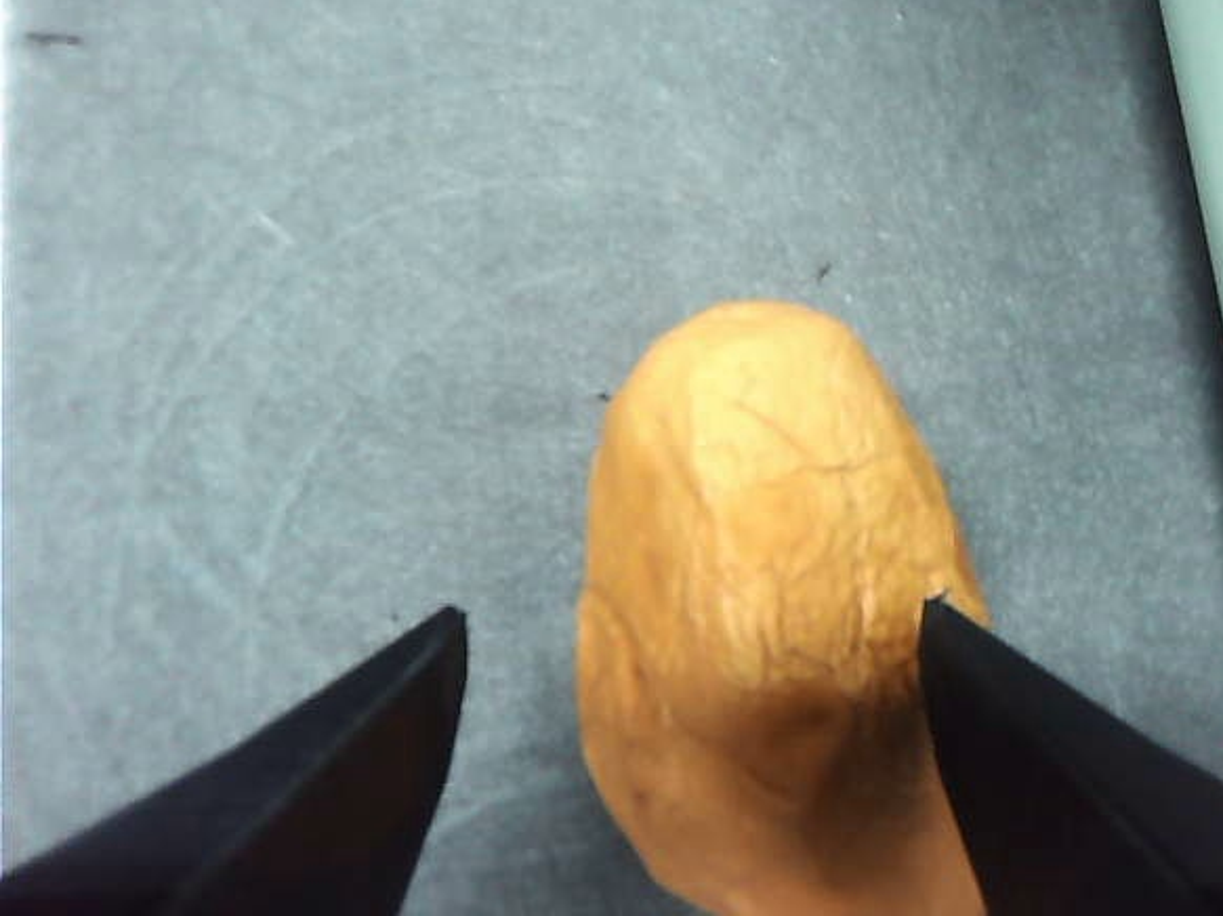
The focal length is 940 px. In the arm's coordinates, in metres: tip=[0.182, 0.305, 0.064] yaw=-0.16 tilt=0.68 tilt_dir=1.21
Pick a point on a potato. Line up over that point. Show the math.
Potato: at (757, 540)
Spot straight below the gripper: (696, 636)
Offset right in the image ≈ 0.006 m
Offset up in the image ≈ 0.011 m
Image right, in the arm's axes = (cos(yaw), sin(yaw)) = (cos(-0.16), sin(-0.16)) = (0.987, -0.159)
Image up, in the arm's axes = (-sin(yaw), cos(yaw)) = (0.159, 0.987)
Move = offset right × image right + offset up × image up = 0.006 × (0.987, -0.159) + 0.011 × (0.159, 0.987) = (0.008, 0.010) m
Goal = tip + move = (0.182, 0.305) + (0.008, 0.010) = (0.190, 0.315) m
Length of the move = √(0.008² + 0.010²) = 0.013 m
Lined up before the move (within 0.02 m)? 0.013 < 0.02, so yes
